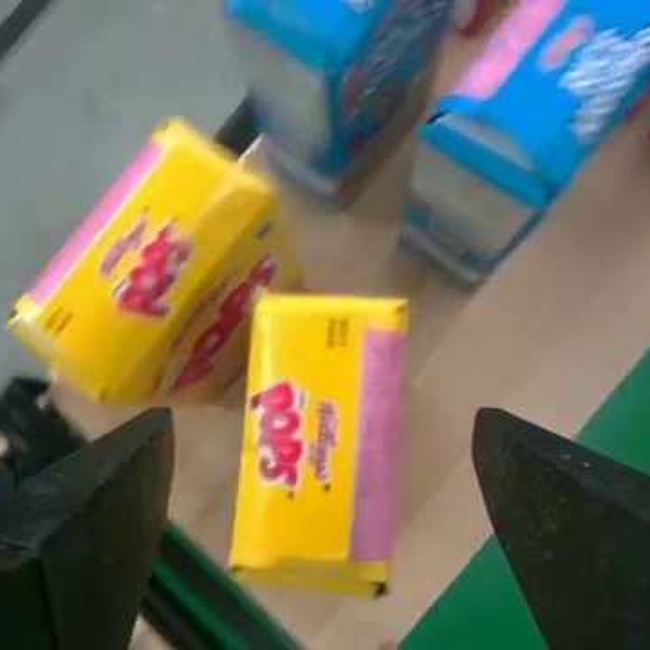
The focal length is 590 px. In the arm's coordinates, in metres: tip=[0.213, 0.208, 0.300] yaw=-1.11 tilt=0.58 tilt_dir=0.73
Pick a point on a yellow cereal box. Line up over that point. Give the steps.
Yellow cereal box: at (313, 540)
Spot straight below the gripper: (337, 437)
Offset right in the image ~ -0.006 m
Offset up in the image ~ -0.024 m
Image right, in the arm's axes = (cos(yaw), sin(yaw)) = (cos(-1.11), sin(-1.11)) = (0.445, -0.896)
Image up, in the arm's axes = (-sin(yaw), cos(yaw)) = (0.896, 0.445)
Move = offset right * image right + offset up * image up = -0.006 * (0.445, -0.896) + (-0.024) * (0.896, 0.445) = (-0.024, -0.005) m
Goal = tip + move = (0.213, 0.208) + (-0.024, -0.005) = (0.189, 0.203) m
Length of the move = sqrt((-0.024)**2 + (-0.005)**2) = 0.025 m
Lined up already (within 0.02 m)? 0.025 >= 0.02, so no
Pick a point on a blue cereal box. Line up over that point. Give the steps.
Blue cereal box: at (575, 56)
Spot straight below the gripper: (337, 437)
Offset right in the image ~ 0.061 m
Offset up in the image ~ 0.092 m
Image right, in the arm's axes = (cos(yaw), sin(yaw)) = (cos(-1.11), sin(-1.11)) = (0.445, -0.896)
Image up, in the arm's axes = (-sin(yaw), cos(yaw)) = (0.896, 0.445)
Move = offset right * image right + offset up * image up = 0.061 * (0.445, -0.896) + 0.092 * (0.896, 0.445) = (0.110, -0.014) m
Goal = tip + move = (0.213, 0.208) + (0.110, -0.014) = (0.323, 0.194) m
Length of the move = sqrt(0.110**2 + (-0.014)**2) = 0.111 m
Lined up already (within 0.02 m)? 0.111 >= 0.02, so no
